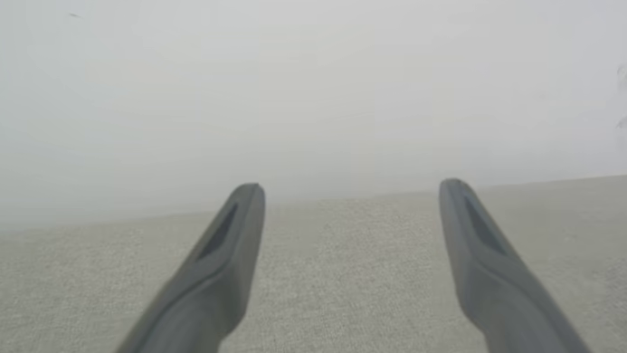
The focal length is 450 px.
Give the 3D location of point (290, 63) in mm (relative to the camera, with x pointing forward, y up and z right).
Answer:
(569, 145, -27)

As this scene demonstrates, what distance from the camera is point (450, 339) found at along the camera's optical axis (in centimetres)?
28.3

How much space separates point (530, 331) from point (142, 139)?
1.878 ft

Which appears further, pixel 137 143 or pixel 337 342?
pixel 137 143

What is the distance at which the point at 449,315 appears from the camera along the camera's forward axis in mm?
302

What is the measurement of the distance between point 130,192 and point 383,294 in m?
0.404

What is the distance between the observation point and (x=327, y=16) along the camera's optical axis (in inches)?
21.77

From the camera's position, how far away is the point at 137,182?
1.967ft

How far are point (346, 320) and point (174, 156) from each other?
14.73 inches

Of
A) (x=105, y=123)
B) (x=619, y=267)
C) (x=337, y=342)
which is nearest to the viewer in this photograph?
(x=337, y=342)

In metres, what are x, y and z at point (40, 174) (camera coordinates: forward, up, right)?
(0.574, 0.004, -0.326)

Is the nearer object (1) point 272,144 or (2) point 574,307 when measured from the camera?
(2) point 574,307

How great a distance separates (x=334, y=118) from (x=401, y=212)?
21.5 centimetres

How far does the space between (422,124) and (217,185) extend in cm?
30.2

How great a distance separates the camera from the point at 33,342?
28.7 centimetres

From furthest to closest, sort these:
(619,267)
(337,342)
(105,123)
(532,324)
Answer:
1. (105,123)
2. (619,267)
3. (337,342)
4. (532,324)

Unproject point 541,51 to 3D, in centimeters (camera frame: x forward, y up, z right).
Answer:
(63.1, 19.3, 34.8)

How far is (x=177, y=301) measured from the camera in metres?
0.078

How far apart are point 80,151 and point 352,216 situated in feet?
1.153

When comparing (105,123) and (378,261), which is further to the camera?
(105,123)

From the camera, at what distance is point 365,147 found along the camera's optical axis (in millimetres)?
640

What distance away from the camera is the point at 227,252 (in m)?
0.086

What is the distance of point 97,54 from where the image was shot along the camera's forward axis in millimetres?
527
